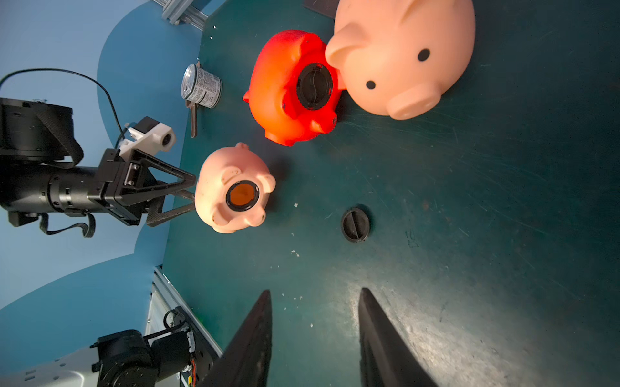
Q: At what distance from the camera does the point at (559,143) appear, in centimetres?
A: 15 centimetres.
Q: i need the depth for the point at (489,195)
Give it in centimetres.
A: 17 centimetres.
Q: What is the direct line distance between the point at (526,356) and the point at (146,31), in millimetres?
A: 890 millimetres.
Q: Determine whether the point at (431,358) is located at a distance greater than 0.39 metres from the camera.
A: No.
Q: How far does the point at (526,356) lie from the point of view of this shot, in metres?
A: 0.15 metres.
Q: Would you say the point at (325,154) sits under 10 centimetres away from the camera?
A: No.
